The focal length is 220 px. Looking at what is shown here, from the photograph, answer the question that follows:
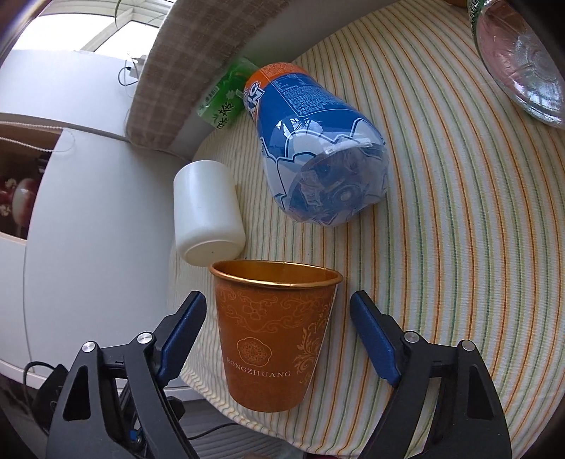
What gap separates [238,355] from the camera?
93 millimetres

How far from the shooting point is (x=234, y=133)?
0.970 feet

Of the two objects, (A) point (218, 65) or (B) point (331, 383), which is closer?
(B) point (331, 383)

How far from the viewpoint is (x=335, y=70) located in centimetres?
16.1

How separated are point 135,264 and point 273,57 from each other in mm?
486

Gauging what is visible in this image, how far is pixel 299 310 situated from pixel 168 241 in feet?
1.562

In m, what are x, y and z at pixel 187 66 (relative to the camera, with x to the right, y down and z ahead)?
(-0.149, -0.277, 0.252)

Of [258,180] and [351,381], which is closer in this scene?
[351,381]

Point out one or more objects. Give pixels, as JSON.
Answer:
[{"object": "clear bottle", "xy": [515, 57]}]

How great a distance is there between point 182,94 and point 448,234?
435mm

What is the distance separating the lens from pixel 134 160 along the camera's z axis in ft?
1.432

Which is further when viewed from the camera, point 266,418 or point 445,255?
point 266,418

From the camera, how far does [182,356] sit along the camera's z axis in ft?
0.251

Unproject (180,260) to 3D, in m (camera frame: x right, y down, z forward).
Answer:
(-0.177, 0.045, 0.365)

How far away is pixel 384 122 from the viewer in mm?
119

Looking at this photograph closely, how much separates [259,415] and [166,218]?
46.7 cm

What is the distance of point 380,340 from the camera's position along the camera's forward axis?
73 millimetres

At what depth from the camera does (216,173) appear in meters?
0.218
